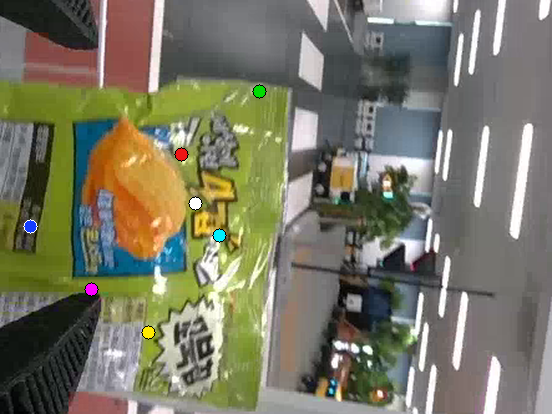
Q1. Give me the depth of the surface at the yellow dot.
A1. 221mm

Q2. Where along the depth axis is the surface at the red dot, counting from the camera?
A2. 223mm

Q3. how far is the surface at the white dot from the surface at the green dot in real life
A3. 63mm

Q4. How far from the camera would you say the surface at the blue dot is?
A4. 212mm

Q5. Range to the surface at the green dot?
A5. 237mm

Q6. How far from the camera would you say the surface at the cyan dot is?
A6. 231mm

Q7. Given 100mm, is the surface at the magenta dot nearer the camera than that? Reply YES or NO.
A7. NO

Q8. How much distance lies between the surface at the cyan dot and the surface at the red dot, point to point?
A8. 41mm

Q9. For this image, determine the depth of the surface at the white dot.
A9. 225mm

